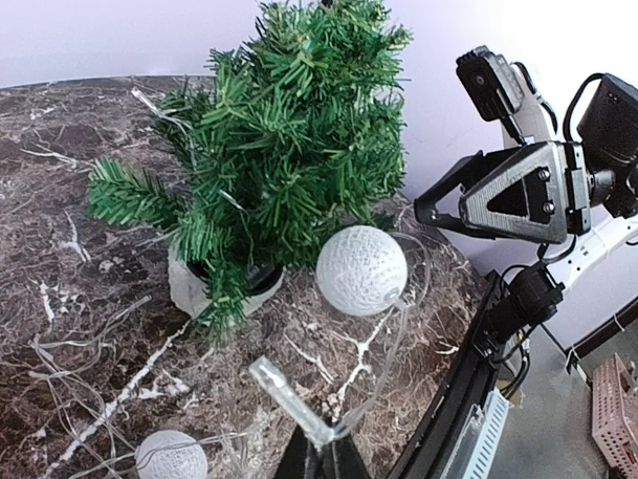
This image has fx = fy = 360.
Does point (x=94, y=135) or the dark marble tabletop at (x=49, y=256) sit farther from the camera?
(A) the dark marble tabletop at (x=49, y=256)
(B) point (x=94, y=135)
(B) point (x=94, y=135)
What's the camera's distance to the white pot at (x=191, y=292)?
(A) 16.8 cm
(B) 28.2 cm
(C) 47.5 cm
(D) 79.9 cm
(B) 28.2 cm
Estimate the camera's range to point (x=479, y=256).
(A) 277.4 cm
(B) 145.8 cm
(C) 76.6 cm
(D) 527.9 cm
(C) 76.6 cm
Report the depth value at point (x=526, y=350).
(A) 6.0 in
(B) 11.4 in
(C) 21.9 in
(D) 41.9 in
(C) 21.9 in
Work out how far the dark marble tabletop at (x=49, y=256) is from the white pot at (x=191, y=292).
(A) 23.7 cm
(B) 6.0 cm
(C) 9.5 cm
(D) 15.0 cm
(D) 15.0 cm
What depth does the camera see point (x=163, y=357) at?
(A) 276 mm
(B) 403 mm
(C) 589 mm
(A) 276 mm
